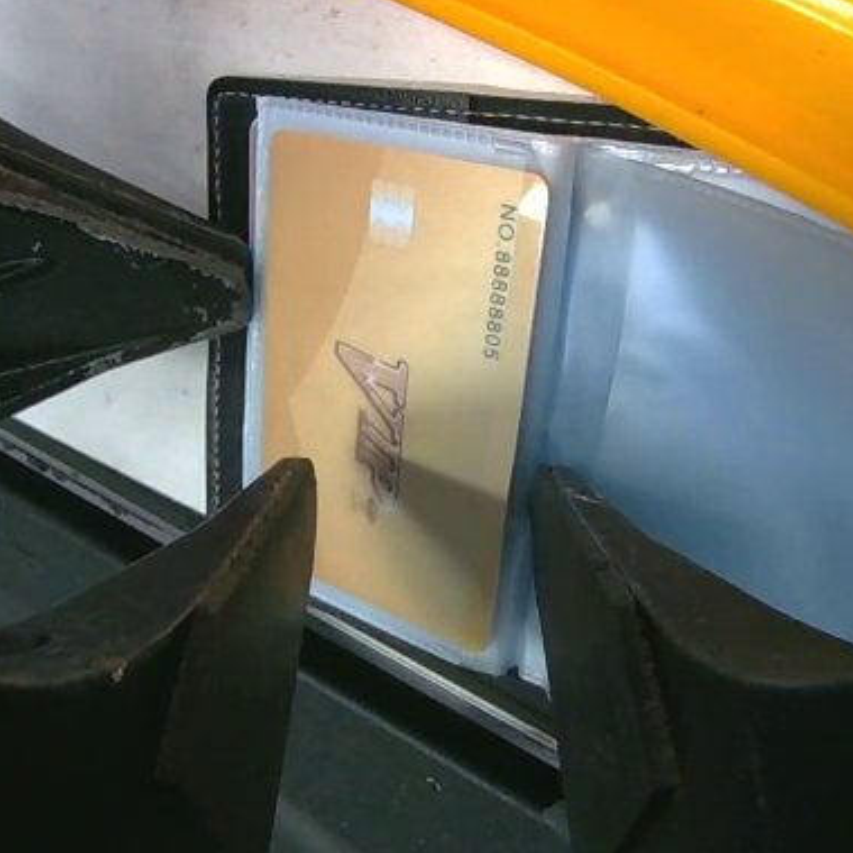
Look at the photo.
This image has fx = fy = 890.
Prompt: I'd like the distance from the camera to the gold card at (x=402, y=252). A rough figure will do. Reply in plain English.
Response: The camera depth at the gold card is 149 millimeters.

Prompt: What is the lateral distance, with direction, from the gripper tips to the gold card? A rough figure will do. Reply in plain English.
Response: The off-center distance of the gold card from the gripper centerline is 3 millimeters to the left.

